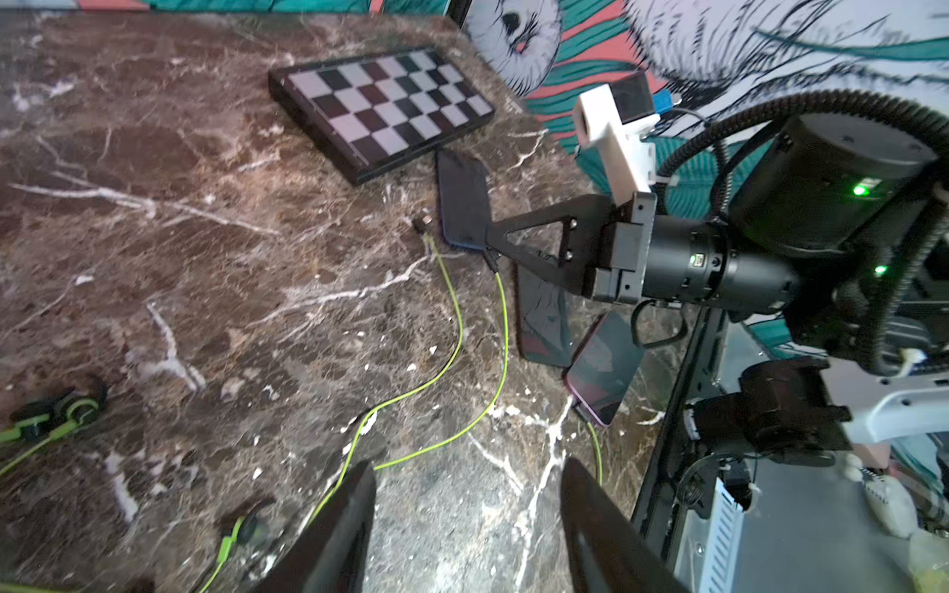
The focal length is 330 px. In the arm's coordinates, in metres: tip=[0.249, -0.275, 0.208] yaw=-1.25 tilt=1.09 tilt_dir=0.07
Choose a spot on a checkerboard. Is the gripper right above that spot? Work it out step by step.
Checkerboard: at (380, 107)
Going straight down, the gripper lands at: (352, 499)
Offset right in the image ≈ -0.039 m, ignoring height (the point only appears right of the landing spot because of the viewpoint)
Offset up in the image ≈ 0.382 m
Image right, in the arm's axes = (cos(yaw), sin(yaw)) = (cos(-1.25), sin(-1.25)) = (0.315, -0.949)
Image up, in the arm's axes = (-sin(yaw), cos(yaw)) = (0.949, 0.315)
Move = offset right · image right + offset up · image up = -0.039 · (0.315, -0.949) + 0.382 · (0.949, 0.315) = (0.350, 0.157) m
New position = tip + move = (0.249, -0.275) + (0.350, 0.157) = (0.599, -0.118) m
Length of the move = √(0.350² + 0.157²) = 0.384 m
Lined up (within 0.02 m)? 0.384 ≥ 0.02, so no
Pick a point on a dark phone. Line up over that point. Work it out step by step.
Dark phone: at (608, 361)
Going straight down, the gripper lands at: (352, 499)
Offset right in the image ≈ 0.286 m
Offset up in the image ≈ 0.140 m
Image right, in the arm's axes = (cos(yaw), sin(yaw)) = (cos(-1.25), sin(-1.25)) = (0.315, -0.949)
Image up, in the arm's axes = (-sin(yaw), cos(yaw)) = (0.949, 0.315)
Move = offset right · image right + offset up · image up = 0.286 · (0.315, -0.949) + 0.140 · (0.949, 0.315) = (0.223, -0.227) m
New position = tip + move = (0.249, -0.275) + (0.223, -0.227) = (0.472, -0.502) m
Length of the move = √(0.223² + (-0.227)²) = 0.318 m
Lined up to begin with (within 0.02 m)? 0.318 ≥ 0.02, so no
